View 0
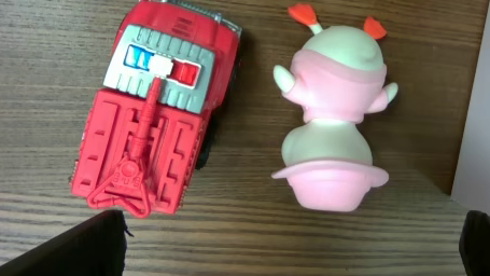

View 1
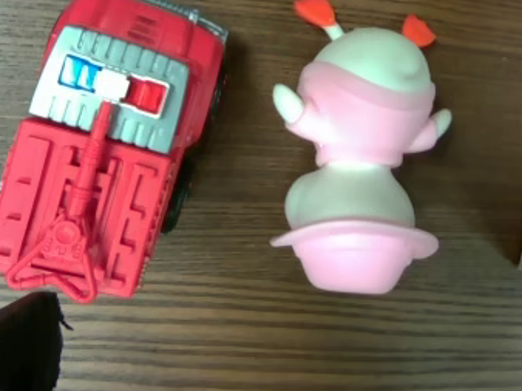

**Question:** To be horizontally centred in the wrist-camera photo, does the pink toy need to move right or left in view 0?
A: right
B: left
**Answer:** B

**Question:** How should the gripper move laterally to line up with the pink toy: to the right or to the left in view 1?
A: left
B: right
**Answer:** B

